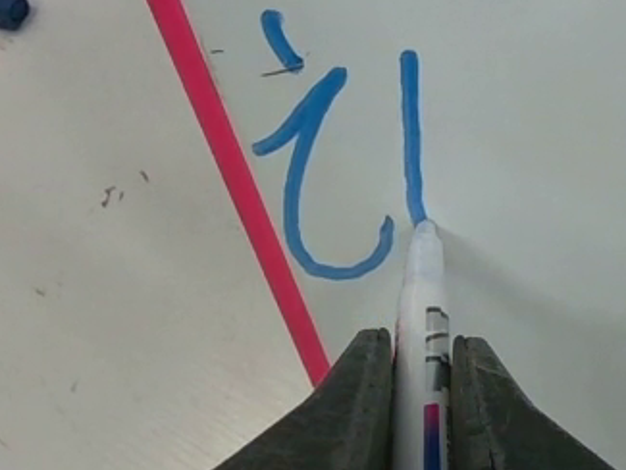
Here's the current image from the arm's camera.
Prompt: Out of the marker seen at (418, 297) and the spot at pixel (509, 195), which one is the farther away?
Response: the spot at pixel (509, 195)

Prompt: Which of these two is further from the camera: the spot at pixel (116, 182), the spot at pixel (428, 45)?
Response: the spot at pixel (116, 182)

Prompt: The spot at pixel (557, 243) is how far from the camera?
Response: 7.2 in

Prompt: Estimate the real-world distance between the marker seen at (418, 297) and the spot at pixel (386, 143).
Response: 1.4 in

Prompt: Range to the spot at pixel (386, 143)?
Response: 6.8 in

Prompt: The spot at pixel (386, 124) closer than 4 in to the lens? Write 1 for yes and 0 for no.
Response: 0

